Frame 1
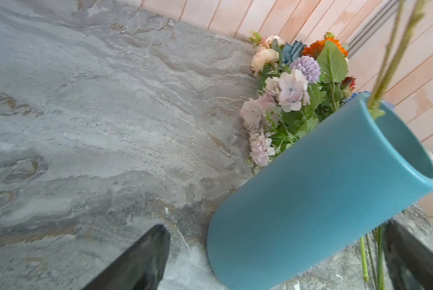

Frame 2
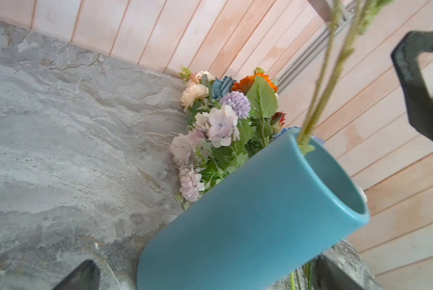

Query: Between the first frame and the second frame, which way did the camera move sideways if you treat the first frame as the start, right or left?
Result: right
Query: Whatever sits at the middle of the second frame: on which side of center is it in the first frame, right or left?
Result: right
